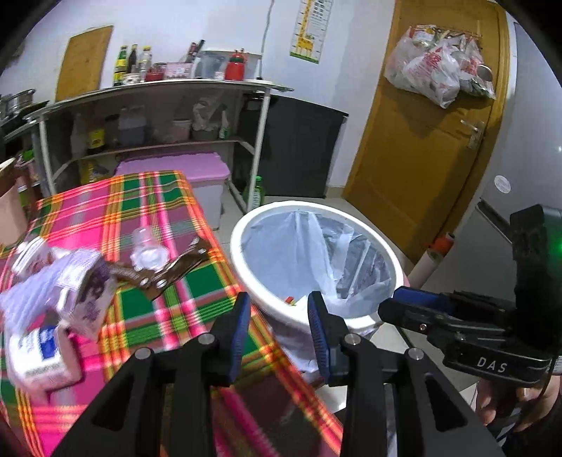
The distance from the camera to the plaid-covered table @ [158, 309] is 17.6 centimeters.
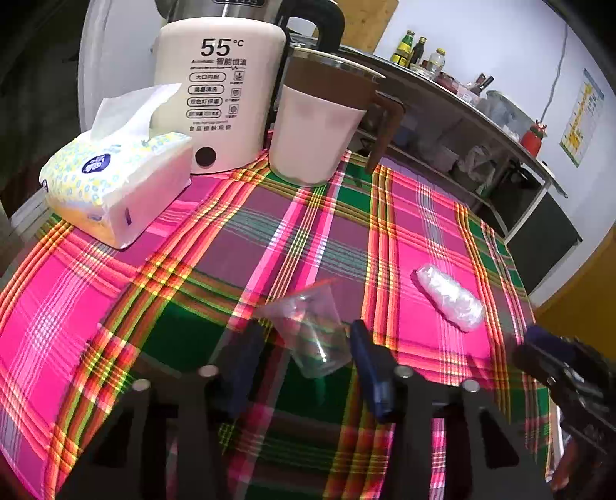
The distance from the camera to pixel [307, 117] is 17.6 centimeters.
